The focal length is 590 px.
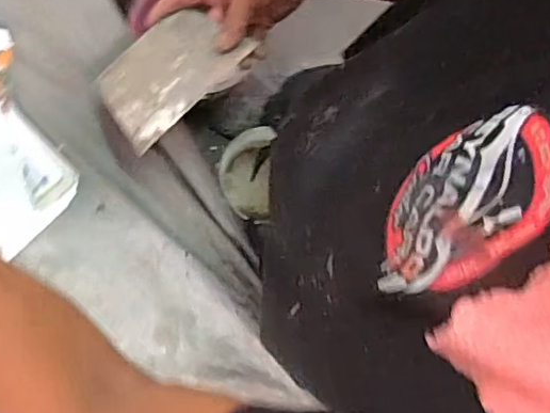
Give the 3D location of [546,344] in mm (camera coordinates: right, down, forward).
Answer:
(64, 32, 167)

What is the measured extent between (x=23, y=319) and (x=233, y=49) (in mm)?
316

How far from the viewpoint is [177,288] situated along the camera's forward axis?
59.4 centimetres

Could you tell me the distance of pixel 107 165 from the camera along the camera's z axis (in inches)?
22.79

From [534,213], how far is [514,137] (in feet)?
0.107

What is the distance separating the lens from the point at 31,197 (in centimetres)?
51.9

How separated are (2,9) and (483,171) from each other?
50.0cm

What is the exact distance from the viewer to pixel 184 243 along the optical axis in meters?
0.620

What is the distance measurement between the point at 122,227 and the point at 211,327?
5.21 inches

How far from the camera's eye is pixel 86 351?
0.317 meters

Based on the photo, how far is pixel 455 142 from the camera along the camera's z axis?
25.2 cm

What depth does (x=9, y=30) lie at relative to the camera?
53.6 centimetres

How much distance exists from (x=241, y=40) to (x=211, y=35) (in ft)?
0.105

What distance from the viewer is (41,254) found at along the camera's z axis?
546 mm

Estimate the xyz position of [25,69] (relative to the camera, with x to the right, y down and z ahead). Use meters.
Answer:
(-0.248, -0.134, 0.543)

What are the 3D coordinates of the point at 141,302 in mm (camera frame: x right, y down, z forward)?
(-132, 91, 578)

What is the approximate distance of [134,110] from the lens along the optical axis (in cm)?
54.0

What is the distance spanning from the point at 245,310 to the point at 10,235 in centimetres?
25.1
